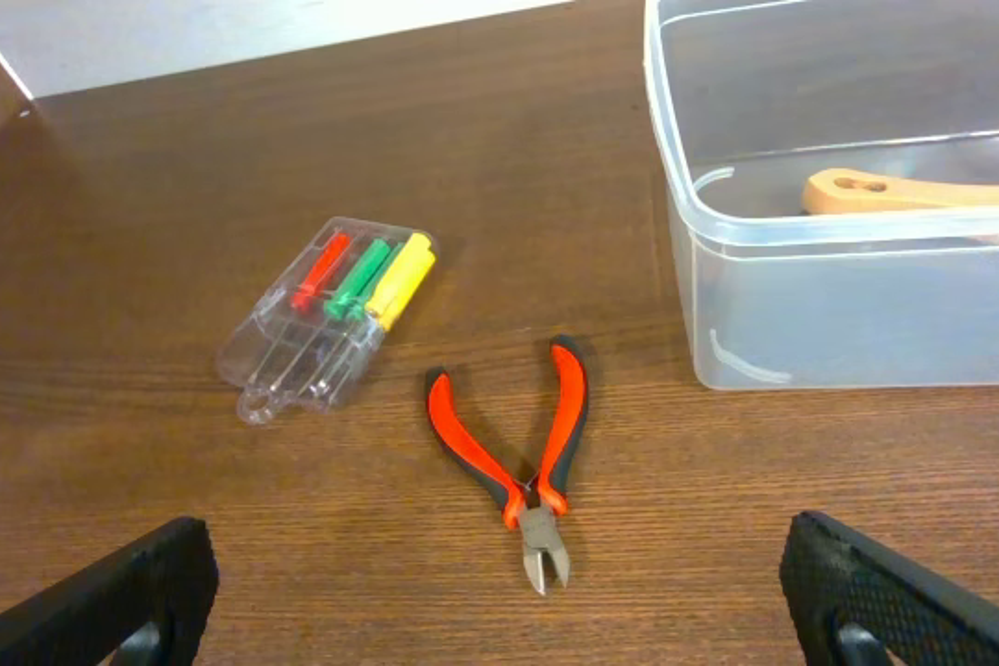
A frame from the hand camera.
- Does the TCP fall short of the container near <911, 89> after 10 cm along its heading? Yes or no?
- yes
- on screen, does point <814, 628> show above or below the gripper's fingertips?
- Point <814, 628> appears below the gripper's fingertips in the picture.
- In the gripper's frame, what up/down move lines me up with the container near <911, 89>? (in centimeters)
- Go 5.1 cm up.
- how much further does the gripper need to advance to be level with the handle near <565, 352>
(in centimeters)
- Something like 16.2 cm.
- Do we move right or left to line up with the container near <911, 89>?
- The container near <911, 89>? right.
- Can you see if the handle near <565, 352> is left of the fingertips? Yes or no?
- no
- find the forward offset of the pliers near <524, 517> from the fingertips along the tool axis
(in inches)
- Roughly 3.9 in ahead of the tips.
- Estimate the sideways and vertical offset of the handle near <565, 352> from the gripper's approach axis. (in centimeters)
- It's 2.8 cm right and 5.0 cm down.
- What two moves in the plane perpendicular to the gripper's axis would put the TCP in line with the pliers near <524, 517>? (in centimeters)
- You'd move 0.9 cm right and 8.5 cm down.
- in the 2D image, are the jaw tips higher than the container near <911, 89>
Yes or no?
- No.
